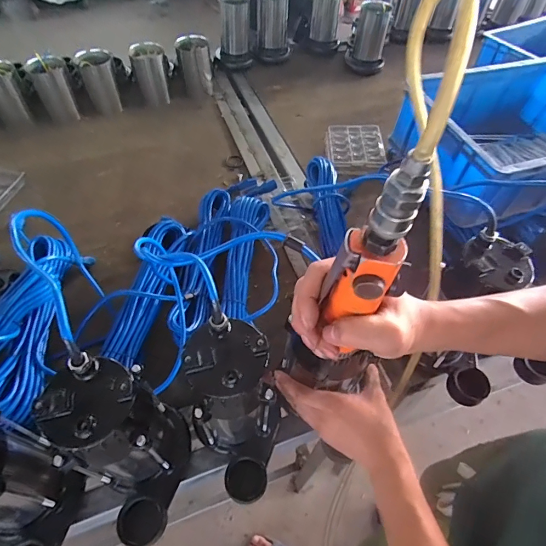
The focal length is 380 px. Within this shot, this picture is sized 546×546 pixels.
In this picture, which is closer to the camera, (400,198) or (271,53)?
(400,198)

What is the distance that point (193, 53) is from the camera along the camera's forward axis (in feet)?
3.486

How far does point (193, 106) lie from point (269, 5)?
1.279 ft

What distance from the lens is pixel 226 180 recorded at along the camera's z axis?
2.967 ft

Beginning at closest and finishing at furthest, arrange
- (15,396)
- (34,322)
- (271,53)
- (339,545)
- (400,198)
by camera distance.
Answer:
(400,198) → (15,396) → (34,322) → (339,545) → (271,53)

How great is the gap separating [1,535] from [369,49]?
4.718 feet

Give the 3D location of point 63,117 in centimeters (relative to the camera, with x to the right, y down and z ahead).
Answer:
(-57.3, -42.6, 105.1)

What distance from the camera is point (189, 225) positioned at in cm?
81.3

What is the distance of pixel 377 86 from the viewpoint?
120.4 centimetres

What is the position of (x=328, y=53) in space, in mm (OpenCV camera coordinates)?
(189, -743, 1301)

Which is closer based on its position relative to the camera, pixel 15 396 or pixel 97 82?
pixel 15 396

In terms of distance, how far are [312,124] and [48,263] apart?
754 mm

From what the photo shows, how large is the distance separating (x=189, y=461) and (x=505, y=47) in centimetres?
129.9

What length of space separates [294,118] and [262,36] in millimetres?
387

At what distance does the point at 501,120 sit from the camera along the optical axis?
0.933 m

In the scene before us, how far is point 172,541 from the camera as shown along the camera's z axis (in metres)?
1.132

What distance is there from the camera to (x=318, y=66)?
1.267 meters

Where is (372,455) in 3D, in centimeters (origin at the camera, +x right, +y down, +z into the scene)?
(11.0, 20.3, 42.5)

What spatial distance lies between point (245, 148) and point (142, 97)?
404 millimetres

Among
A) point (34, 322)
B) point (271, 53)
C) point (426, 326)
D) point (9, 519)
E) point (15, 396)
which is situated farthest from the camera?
point (271, 53)

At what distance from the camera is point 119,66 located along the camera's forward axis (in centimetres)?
112.6

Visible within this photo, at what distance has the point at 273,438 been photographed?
0.532 meters
